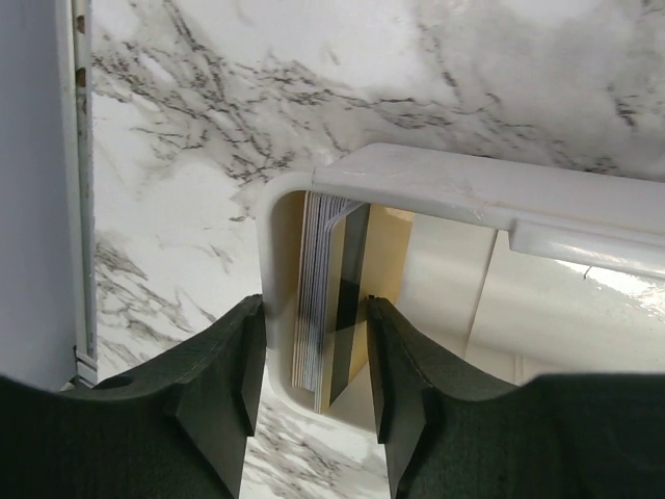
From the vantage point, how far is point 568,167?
0.14 meters

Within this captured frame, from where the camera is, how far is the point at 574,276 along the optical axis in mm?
152

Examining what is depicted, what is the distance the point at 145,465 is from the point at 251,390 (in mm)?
66

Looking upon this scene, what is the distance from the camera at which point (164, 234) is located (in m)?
0.23

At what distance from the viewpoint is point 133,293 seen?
263mm

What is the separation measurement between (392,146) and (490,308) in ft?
0.26

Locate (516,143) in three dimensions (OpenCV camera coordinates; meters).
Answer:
(0.063, -0.038, 0.140)

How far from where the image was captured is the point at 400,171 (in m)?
0.12

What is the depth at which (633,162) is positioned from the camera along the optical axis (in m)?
0.13

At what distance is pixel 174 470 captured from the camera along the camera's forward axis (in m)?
0.07

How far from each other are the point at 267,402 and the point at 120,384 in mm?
214

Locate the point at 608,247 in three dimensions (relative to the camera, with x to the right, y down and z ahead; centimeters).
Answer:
(5.8, -0.1, 8.6)

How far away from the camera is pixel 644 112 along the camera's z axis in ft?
0.41

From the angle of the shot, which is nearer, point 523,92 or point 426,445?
point 426,445

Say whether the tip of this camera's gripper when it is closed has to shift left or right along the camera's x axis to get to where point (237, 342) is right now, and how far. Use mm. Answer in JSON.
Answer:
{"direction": "left", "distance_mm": 19}

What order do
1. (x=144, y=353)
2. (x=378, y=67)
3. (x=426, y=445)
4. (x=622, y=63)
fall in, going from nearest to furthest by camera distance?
(x=426, y=445) < (x=622, y=63) < (x=378, y=67) < (x=144, y=353)

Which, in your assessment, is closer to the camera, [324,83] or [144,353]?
[324,83]

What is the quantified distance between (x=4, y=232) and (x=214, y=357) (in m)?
0.26

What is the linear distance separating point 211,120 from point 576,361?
0.19 metres

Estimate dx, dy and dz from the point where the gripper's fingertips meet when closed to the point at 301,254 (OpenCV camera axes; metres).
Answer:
(-0.004, -0.019, -0.024)

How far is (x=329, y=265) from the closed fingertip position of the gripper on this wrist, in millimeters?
30

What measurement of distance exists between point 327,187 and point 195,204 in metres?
0.12

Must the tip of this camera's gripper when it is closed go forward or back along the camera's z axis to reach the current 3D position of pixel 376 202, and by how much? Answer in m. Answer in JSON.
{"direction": "back", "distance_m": 0.046}

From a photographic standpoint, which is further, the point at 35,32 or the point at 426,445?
the point at 35,32

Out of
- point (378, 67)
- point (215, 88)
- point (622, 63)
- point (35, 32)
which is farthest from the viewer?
point (35, 32)

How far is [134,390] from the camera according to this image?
65 millimetres

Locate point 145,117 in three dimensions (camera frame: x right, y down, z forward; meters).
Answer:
(-0.090, -0.064, 0.191)
